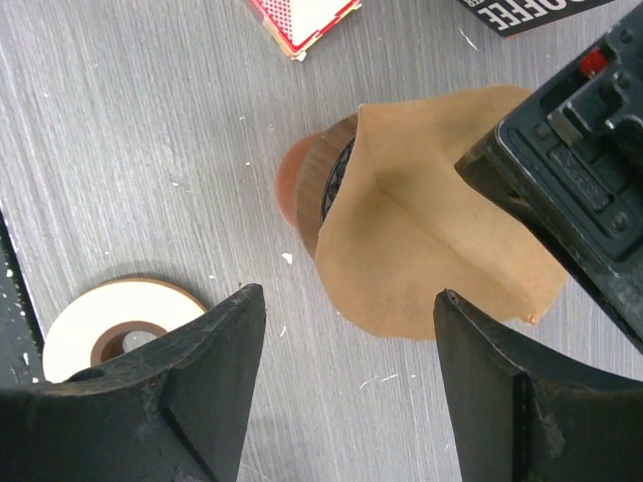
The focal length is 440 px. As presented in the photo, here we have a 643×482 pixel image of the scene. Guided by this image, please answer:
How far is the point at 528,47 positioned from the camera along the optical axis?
37.6cm

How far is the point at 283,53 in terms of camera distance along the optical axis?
0.338 metres

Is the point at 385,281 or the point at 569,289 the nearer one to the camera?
the point at 385,281

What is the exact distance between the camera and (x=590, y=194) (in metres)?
0.105

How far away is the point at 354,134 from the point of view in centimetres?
20.7

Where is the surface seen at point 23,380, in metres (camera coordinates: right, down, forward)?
(-0.225, 0.106, 0.345)

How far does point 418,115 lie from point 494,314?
82mm

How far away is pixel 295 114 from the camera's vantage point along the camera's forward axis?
348 mm

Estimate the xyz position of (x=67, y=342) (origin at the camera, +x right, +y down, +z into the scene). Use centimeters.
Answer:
(-17.9, 7.2, 32.1)

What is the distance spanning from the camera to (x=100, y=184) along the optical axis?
0.330m

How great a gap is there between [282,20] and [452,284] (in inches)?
9.31

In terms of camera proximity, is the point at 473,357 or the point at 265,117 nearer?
the point at 473,357

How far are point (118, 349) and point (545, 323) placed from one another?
15.79 inches

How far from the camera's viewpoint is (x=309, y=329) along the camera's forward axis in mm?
384

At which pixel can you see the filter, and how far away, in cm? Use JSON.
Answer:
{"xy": [429, 241], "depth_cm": 20.0}

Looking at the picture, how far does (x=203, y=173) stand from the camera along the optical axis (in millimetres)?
343
